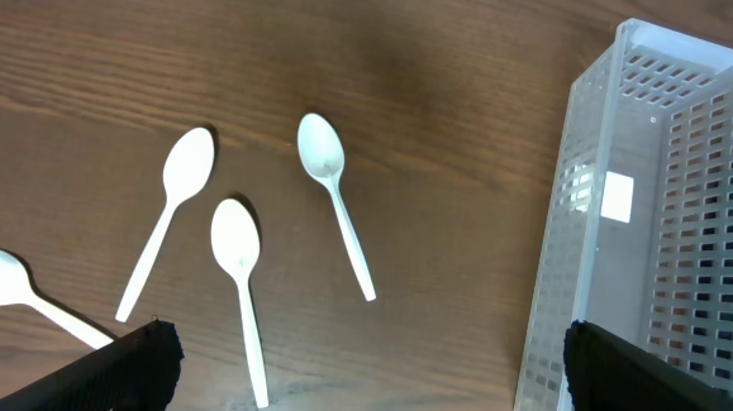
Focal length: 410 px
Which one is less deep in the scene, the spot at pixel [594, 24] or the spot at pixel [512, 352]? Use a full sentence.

Of the spot at pixel [512, 352] and the spot at pixel [594, 24], the one nearer the lens is the spot at pixel [512, 352].

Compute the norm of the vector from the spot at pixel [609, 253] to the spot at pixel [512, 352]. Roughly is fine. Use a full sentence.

Between the spot at pixel [609, 253] and the spot at pixel [512, 352], the distance is 132 mm.

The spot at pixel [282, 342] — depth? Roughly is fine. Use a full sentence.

The distance between the camera and the spot at pixel [282, 342] comes out to 341 mm.

